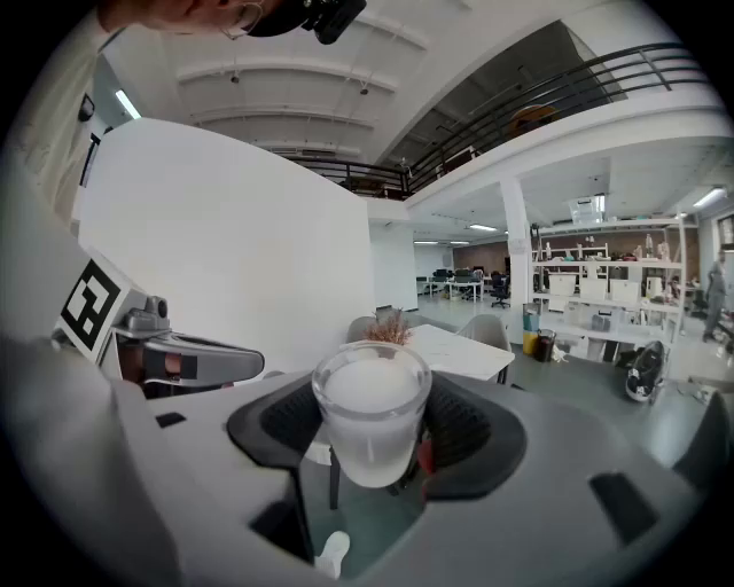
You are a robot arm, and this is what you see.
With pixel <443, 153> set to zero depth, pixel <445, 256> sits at three hundred thirty-four centimetres.
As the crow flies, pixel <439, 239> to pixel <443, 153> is three hundred thirteen centimetres.
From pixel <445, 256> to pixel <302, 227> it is six hundred two centimetres.
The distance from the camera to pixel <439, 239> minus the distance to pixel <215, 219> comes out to four hundred eighty-four centimetres.
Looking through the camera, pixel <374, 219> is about three hundred seventy-three centimetres away.
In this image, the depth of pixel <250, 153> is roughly ninety centimetres.
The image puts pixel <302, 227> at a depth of one hundred twenty-six centimetres.
